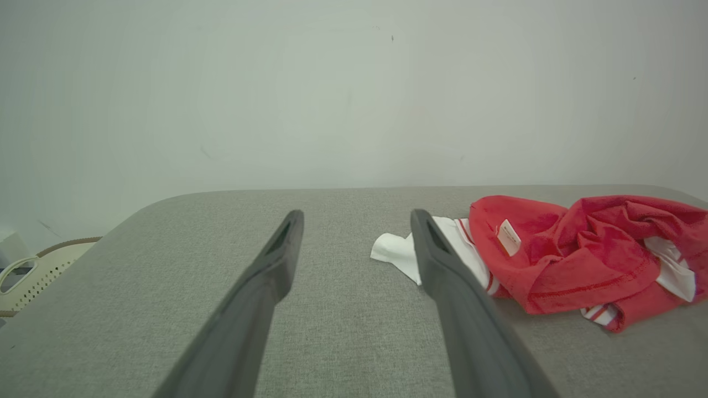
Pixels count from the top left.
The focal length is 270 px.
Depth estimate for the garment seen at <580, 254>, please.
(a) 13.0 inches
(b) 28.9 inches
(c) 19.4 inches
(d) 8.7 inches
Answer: (d) 8.7 inches
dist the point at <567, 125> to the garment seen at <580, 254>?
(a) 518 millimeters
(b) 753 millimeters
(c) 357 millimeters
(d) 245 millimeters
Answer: (a) 518 millimeters
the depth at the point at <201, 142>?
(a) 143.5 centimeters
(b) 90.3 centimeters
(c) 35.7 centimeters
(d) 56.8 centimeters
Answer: (d) 56.8 centimeters
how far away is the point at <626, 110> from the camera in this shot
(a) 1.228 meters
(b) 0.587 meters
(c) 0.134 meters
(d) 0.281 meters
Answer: (b) 0.587 meters
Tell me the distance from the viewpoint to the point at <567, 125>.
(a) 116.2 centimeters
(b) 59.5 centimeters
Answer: (b) 59.5 centimeters
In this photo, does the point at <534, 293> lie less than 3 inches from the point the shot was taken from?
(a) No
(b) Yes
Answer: (a) No
